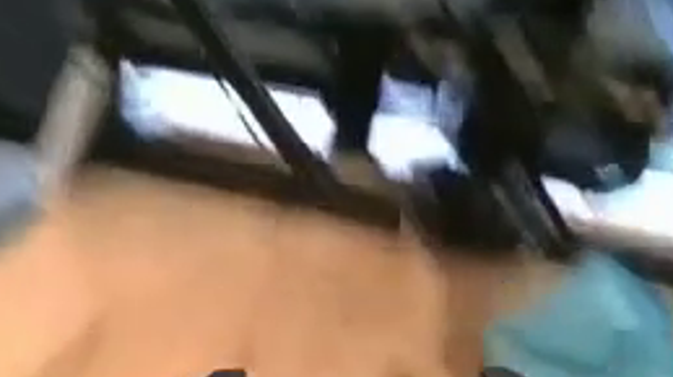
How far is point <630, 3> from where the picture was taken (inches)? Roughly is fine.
23in
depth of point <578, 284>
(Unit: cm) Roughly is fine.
69cm
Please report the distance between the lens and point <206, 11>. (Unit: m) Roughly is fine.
0.76m
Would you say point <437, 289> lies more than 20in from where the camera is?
yes
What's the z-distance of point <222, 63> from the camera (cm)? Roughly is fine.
77cm
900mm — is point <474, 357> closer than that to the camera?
yes
